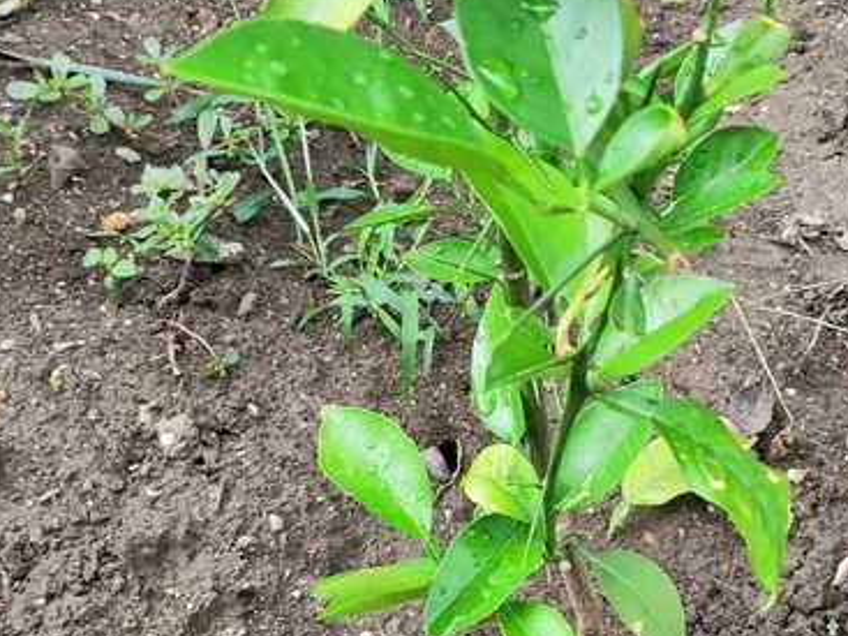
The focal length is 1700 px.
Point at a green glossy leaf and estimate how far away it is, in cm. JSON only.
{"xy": [338, 89], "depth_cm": 46.5}
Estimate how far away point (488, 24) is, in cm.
50.8
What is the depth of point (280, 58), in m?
0.457
